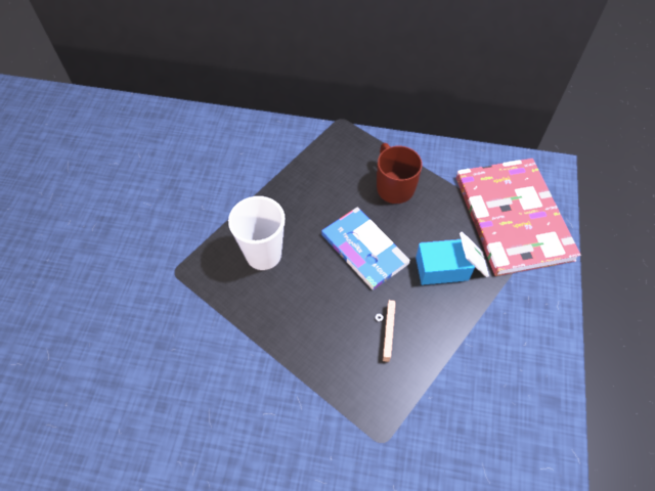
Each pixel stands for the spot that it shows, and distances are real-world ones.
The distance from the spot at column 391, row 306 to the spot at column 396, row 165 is 266 mm.
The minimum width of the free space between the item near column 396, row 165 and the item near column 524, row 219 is 74 mm.
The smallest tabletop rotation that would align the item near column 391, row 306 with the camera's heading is 8°.
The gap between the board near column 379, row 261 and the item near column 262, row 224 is 71 mm.
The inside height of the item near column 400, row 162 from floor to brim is 64 mm.
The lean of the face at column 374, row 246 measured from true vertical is 90°.
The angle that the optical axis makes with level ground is 59°.
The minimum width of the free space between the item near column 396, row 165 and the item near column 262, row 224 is 184 mm.
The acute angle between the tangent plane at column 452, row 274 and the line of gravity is 1°.
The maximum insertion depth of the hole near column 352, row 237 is 4 mm.
